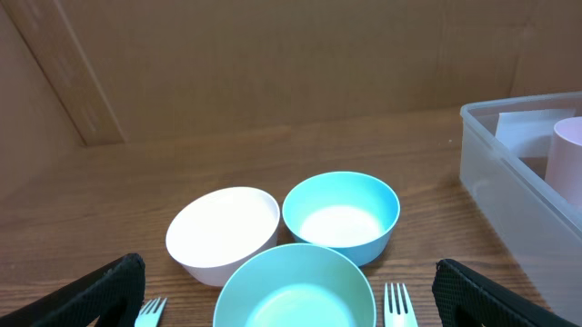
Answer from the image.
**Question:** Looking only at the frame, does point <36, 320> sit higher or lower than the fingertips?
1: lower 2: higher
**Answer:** 1

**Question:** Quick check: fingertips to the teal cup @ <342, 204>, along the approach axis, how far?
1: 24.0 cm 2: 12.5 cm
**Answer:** 1

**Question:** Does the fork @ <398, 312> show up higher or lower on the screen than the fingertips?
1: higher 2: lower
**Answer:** 2

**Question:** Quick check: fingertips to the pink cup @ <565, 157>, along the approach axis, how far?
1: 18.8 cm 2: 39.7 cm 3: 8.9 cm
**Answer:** 1

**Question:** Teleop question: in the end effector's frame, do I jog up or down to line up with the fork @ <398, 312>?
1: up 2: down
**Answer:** 2

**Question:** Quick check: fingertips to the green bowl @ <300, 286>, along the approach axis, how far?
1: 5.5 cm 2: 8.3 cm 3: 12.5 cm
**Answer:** 3

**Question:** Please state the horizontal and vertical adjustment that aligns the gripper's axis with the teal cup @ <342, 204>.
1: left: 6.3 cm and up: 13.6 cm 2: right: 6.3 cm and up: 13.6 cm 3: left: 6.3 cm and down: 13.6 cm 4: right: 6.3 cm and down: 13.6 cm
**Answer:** 4

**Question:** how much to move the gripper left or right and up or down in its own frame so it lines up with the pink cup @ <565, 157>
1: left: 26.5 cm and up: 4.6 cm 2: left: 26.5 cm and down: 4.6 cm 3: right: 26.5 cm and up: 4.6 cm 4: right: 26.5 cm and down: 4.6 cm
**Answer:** 4

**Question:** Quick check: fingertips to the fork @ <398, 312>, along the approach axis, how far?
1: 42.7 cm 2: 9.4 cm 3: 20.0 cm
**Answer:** 2

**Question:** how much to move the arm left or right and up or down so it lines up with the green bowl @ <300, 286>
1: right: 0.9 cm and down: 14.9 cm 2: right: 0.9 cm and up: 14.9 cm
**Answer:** 1

